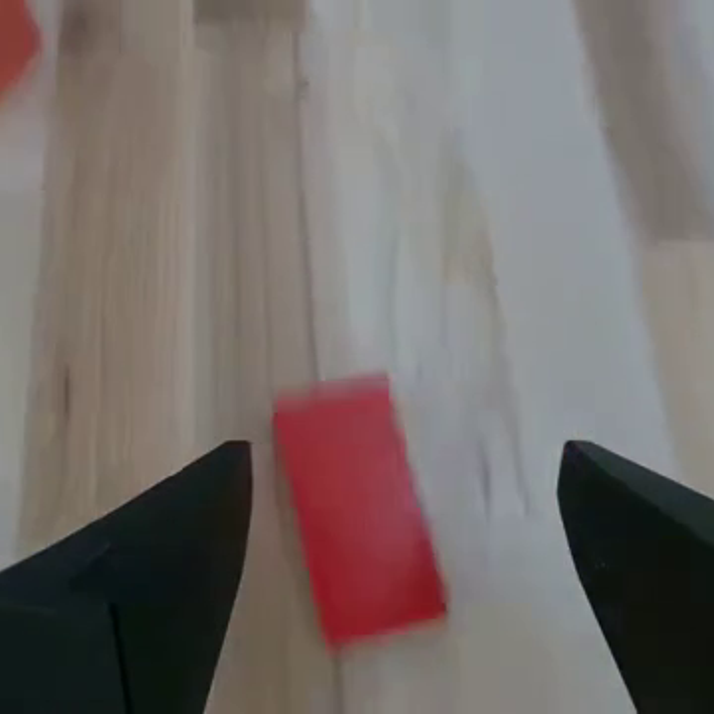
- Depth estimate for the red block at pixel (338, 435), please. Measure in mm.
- 158mm
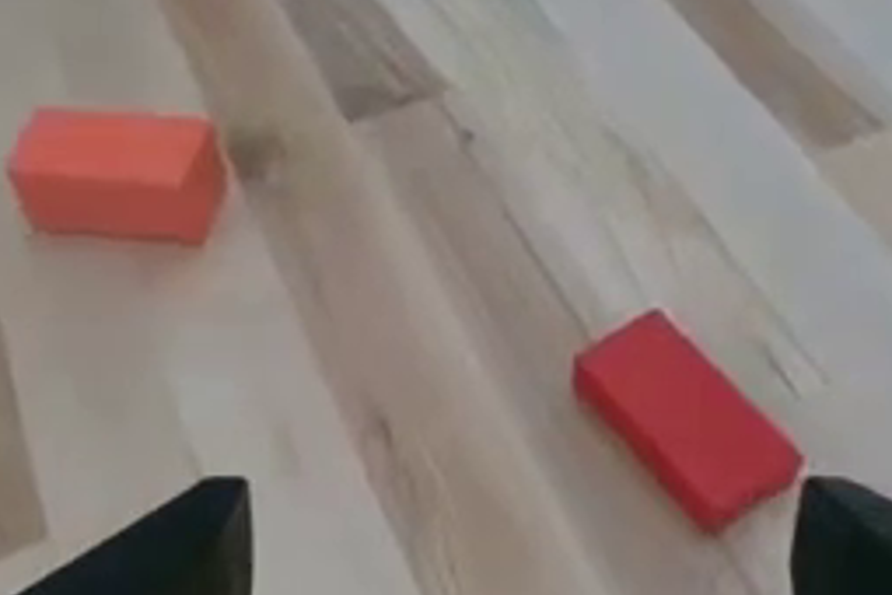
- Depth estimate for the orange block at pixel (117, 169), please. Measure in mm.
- 357mm
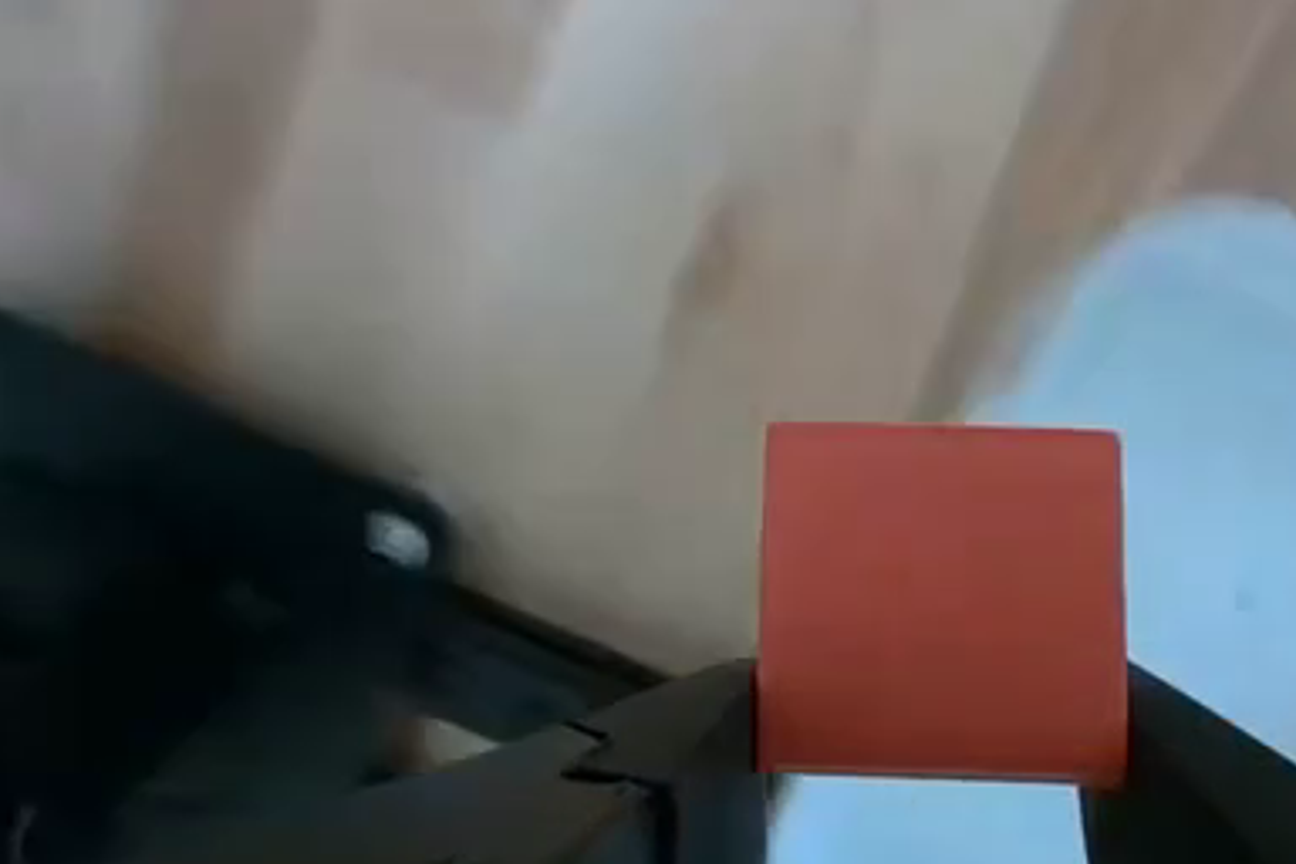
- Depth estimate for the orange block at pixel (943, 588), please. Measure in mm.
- 87mm
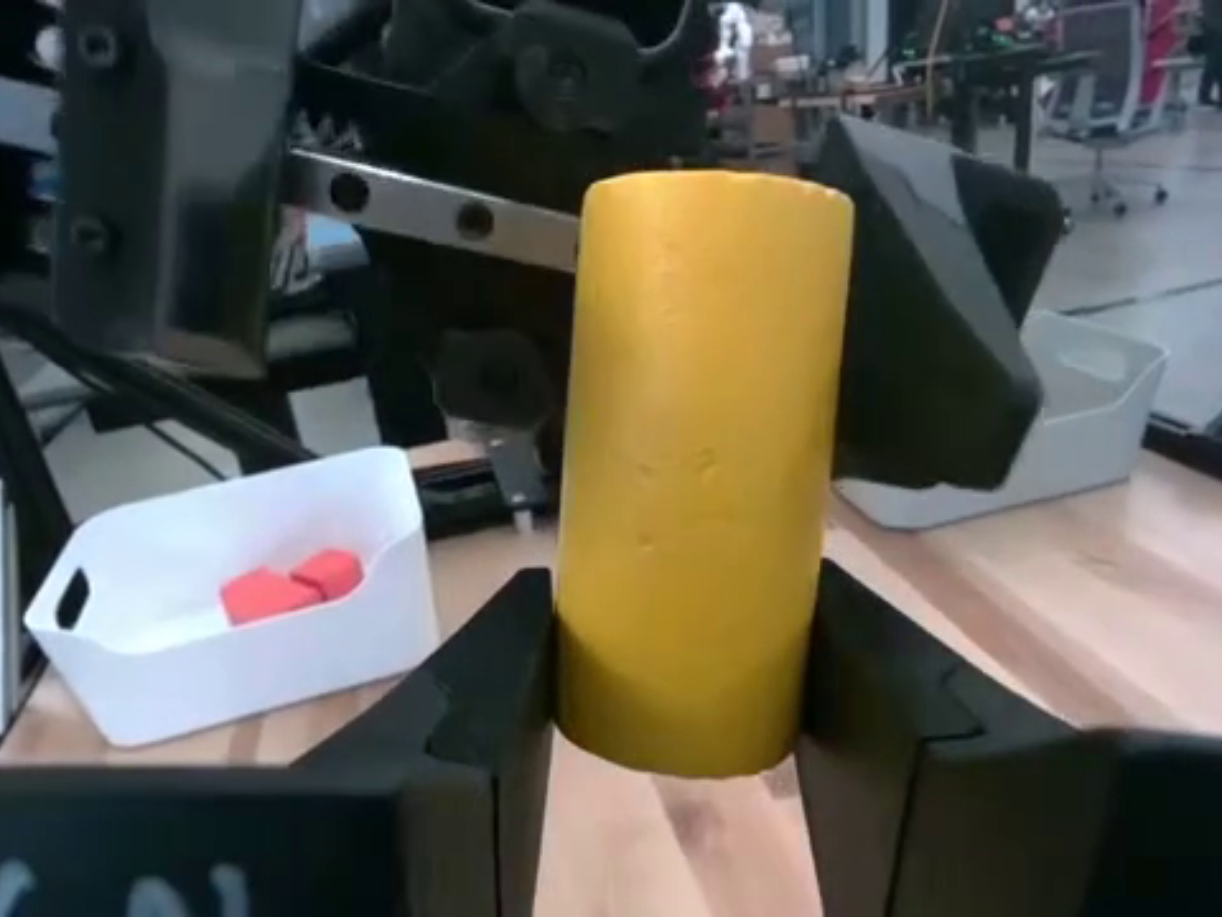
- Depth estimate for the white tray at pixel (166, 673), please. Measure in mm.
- 409mm
